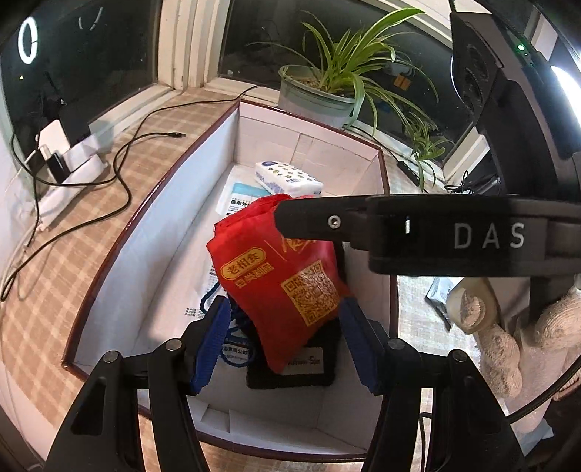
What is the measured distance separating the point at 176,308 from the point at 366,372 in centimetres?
17.9

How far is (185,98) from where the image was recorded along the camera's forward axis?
1.310 feet

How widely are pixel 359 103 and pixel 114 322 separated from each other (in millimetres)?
326

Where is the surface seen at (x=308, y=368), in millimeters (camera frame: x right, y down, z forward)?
(15, 103, 156)

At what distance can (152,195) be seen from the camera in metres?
0.14

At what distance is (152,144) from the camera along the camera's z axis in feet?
0.98

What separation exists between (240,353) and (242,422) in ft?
0.19

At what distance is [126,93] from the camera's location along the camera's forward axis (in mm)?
310

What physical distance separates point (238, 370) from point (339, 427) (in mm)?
98

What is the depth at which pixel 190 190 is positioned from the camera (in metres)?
0.20

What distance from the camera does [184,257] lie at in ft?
0.71

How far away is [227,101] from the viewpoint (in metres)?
0.42

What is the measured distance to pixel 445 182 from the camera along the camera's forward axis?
1.574ft

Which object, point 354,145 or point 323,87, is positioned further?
point 323,87

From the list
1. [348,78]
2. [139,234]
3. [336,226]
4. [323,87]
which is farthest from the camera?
[323,87]

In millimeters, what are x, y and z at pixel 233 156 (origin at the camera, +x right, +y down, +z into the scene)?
(-80, -114, 304)

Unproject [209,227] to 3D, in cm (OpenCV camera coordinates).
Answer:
(-8.9, -1.0, 24.1)

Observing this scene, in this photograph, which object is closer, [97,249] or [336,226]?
[336,226]

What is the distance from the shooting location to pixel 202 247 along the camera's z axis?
0.743 ft

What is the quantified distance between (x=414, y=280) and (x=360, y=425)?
0.751ft

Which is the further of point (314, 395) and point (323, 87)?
point (323, 87)

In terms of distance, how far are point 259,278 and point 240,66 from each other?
1.734 ft

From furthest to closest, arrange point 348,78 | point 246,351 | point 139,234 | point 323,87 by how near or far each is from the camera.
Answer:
point 323,87
point 348,78
point 246,351
point 139,234
